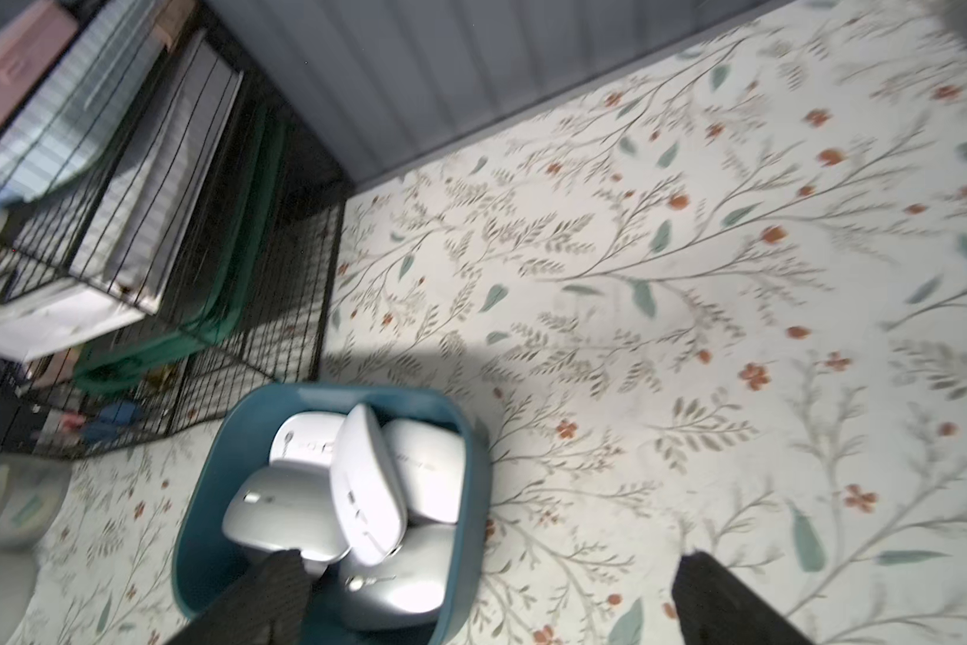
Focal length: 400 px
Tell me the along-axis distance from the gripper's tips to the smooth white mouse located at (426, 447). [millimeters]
~179 millimeters
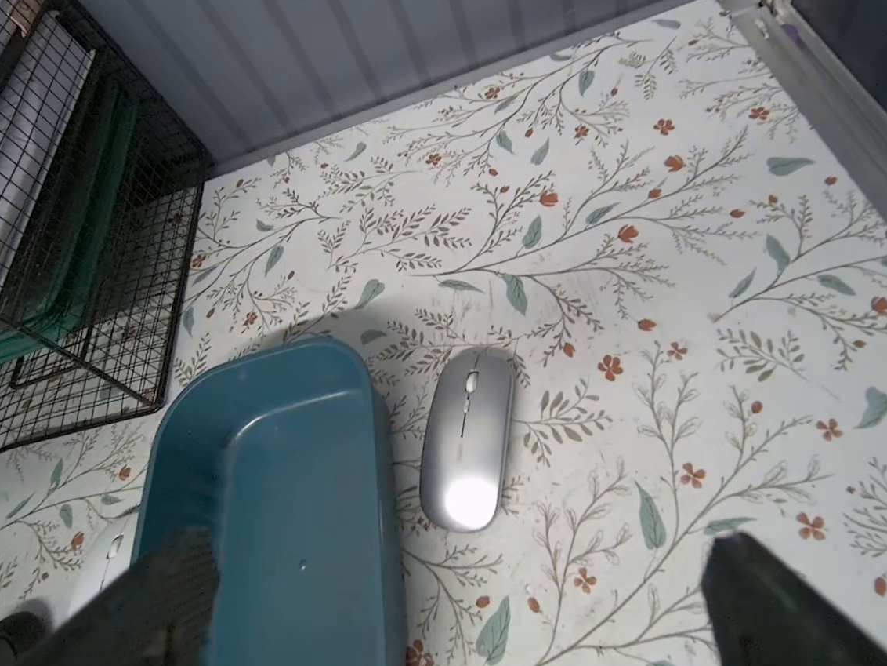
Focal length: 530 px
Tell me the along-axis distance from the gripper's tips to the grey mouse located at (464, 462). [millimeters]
~194 millimeters
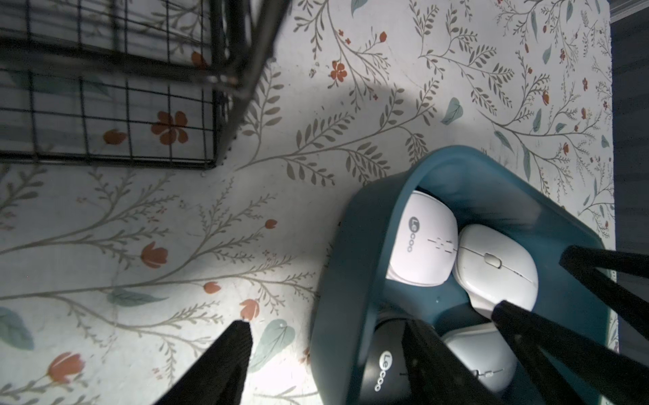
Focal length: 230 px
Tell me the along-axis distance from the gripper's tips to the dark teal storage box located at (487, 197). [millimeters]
~77 millimeters
